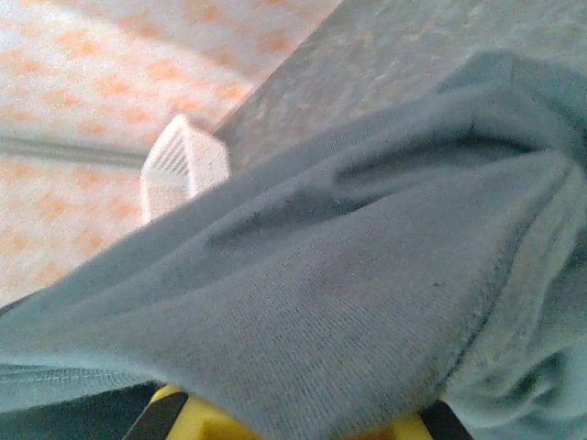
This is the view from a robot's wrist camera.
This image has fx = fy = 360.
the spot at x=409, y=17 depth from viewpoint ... 0.430 m
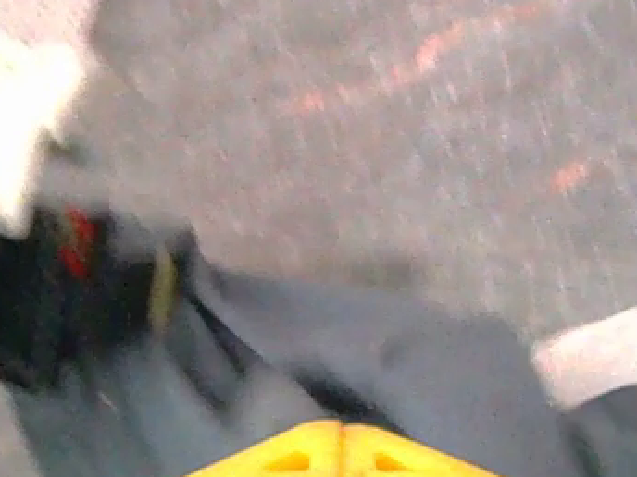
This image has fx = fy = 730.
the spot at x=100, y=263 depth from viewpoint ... 0.277 m
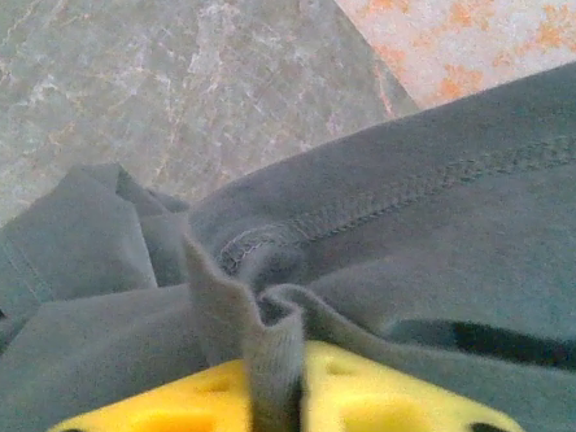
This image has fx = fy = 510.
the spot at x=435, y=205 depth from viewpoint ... 0.100 m
